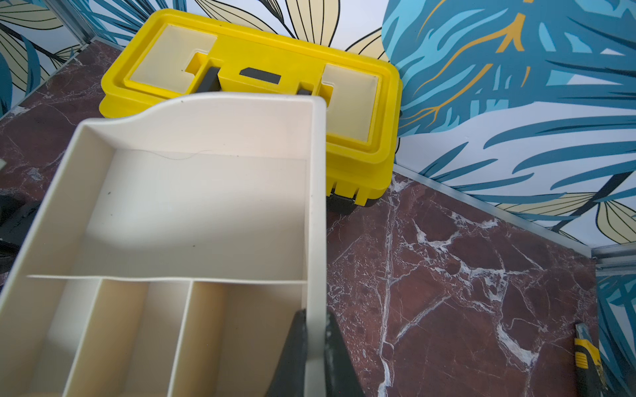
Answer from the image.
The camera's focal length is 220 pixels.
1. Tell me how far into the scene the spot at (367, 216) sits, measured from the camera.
16 inches
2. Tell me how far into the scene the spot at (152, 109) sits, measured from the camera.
6 inches
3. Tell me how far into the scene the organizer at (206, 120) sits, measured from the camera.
6 inches
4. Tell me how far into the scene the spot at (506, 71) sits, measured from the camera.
10 inches
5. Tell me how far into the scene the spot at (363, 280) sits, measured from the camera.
15 inches
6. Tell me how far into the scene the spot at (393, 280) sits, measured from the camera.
15 inches
